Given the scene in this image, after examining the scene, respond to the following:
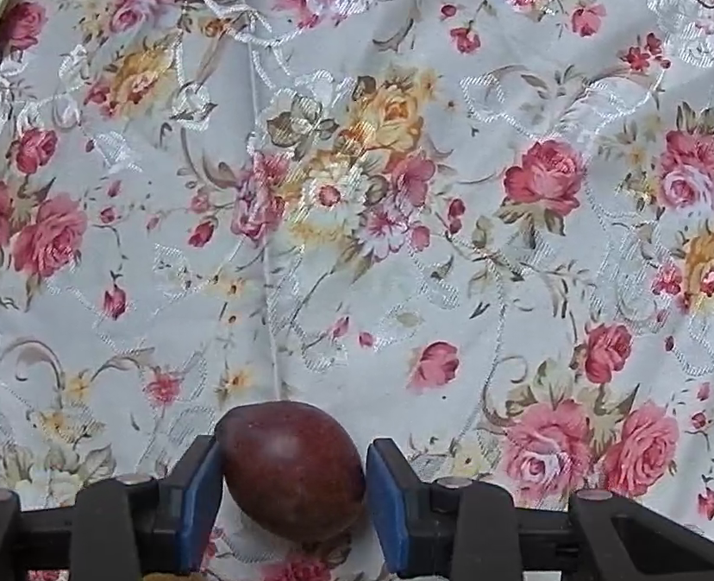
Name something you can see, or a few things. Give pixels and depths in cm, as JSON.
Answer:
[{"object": "dark plum", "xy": [295, 471], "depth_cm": 13.6}, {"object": "floral tablecloth", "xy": [457, 77], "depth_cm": 18.9}]

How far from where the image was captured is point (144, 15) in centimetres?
19.5

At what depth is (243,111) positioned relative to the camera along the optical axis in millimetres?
192

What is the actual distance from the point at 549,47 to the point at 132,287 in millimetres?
152

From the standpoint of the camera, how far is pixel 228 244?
187 mm

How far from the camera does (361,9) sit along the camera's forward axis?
19.4cm

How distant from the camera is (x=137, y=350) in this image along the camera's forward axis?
0.185m

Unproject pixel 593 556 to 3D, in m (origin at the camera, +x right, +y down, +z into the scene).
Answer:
(0.031, 0.033, 0.073)

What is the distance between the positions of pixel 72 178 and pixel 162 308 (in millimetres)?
55

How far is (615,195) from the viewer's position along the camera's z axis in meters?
0.184

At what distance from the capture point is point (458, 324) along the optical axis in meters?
0.181

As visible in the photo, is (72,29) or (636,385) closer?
(636,385)

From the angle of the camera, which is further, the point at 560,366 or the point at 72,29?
the point at 72,29

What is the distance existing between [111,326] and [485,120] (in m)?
0.130

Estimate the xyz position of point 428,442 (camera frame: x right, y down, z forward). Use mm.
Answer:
(20, 42, 177)

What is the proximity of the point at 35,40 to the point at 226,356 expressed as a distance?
13.7cm

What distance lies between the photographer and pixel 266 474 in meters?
0.137
